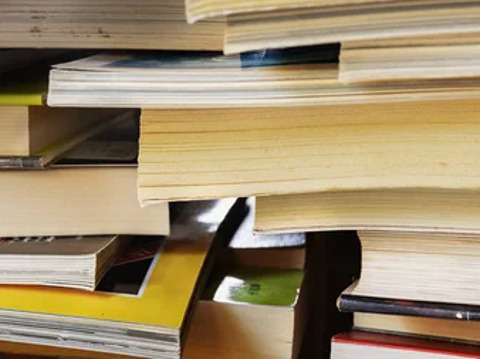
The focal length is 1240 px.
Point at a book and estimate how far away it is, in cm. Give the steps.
Position in the image: (202, 80)
Endpoints: (48, 83), (358, 88)
Size in the image = √((358 - 48)² + (88 - 83)²) = 310 px
Real size ≈ 12.0 cm
Distance = focal length · real size / size in the image = 1240 · 12.0 / 310 = 48.0 cm
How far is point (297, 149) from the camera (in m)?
0.487
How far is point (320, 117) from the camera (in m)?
0.486
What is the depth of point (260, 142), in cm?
48.9
